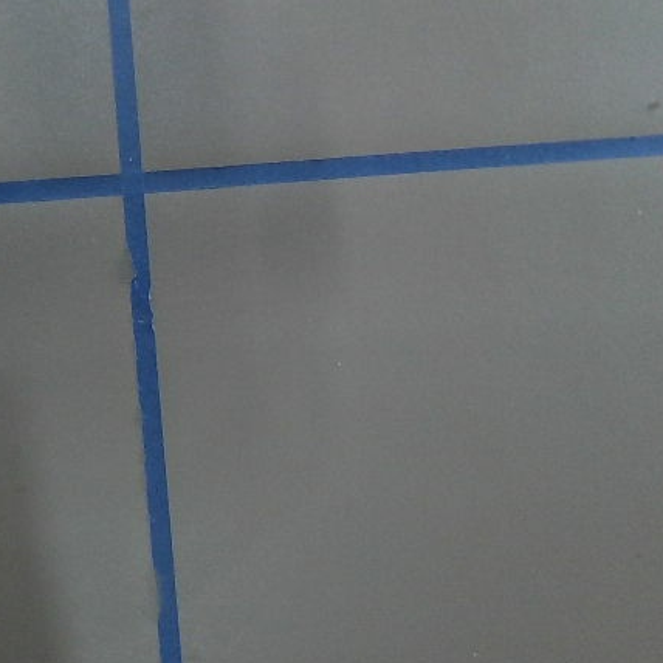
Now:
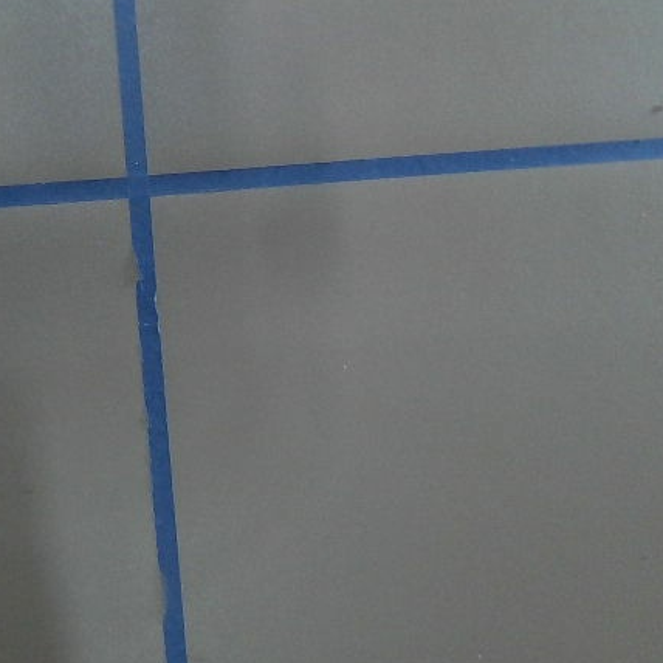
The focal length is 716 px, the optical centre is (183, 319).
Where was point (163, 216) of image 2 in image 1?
[158, 213]
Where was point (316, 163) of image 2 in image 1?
[311, 160]
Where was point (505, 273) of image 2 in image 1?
[501, 270]
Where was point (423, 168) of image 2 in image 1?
[419, 165]
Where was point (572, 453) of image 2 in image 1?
[568, 451]
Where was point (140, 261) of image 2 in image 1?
[134, 258]
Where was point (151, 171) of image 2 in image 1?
[145, 167]
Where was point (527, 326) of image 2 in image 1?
[523, 323]
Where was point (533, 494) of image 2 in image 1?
[529, 493]
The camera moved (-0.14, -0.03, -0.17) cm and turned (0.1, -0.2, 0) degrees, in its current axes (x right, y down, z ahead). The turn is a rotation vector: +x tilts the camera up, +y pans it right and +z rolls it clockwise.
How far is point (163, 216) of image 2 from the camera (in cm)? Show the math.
In image 1: (158, 213)
Lens distortion: small
Corrected for the turn = (158, 213) rotated by (-0.1, 0.2, 0) degrees = (161, 214)
Shift in x = 161 - 163 = -2 px, too small to triangulate
Depth by eye: about 34.0 cm
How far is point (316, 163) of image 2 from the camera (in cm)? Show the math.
In image 1: (311, 160)
Lens distortion: small
Corrected for the turn = (311, 160) rotated by (-0.1, 0.2, 0) degrees = (314, 161)
Shift in x = 314 - 316 = -2 px, too small to triangulate
Depth by eye: about 34.4 cm
